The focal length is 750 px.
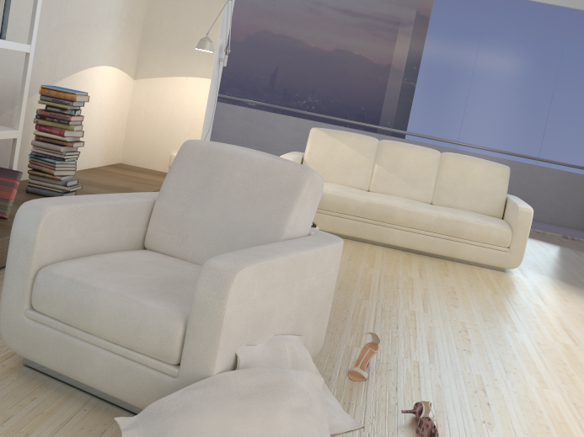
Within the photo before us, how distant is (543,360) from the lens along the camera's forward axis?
12.7 feet

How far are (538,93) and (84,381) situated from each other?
7.60 m

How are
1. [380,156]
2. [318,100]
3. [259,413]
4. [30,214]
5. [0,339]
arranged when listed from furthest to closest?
[318,100] > [380,156] > [0,339] > [30,214] > [259,413]

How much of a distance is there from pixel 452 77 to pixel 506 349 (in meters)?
5.64

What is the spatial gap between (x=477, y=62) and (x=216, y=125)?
377 cm

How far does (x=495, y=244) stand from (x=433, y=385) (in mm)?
3077

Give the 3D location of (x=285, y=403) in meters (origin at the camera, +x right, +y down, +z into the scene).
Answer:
(-0.02, 0.56, 2.29)

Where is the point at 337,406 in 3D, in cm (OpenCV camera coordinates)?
(17, 68, 273)

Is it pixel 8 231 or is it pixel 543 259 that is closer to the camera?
pixel 8 231

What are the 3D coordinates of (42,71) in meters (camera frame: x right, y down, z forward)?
(-1.71, -1.01, 5.18)

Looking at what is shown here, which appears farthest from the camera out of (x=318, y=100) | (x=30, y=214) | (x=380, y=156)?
(x=318, y=100)

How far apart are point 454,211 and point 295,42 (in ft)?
29.1

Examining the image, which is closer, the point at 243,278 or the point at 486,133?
the point at 243,278

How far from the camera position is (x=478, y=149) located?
9.07 m

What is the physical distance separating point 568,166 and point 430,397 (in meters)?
6.63

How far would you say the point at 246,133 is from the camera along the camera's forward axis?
416 inches

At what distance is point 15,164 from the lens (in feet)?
13.7

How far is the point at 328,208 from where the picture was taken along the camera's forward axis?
6226 mm

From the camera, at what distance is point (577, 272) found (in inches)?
267

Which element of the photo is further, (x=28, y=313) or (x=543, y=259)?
(x=543, y=259)

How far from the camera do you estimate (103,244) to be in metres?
2.91

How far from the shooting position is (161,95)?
688cm

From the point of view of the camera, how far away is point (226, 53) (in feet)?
22.7
